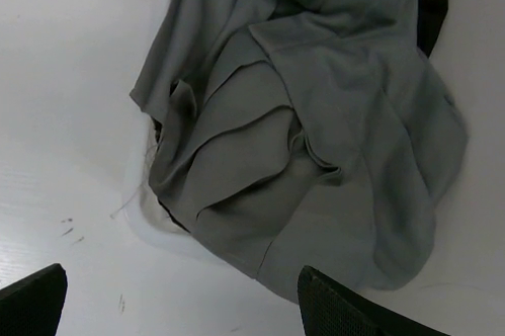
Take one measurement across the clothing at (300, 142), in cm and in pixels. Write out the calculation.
Physical size ~ 26.1 cm
Endpoints: (157, 142), (467, 142)
Size in pixels = 467 - 157 = 310 px
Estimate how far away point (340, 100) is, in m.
0.39
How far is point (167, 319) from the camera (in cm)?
40.1
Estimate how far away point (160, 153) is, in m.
0.34
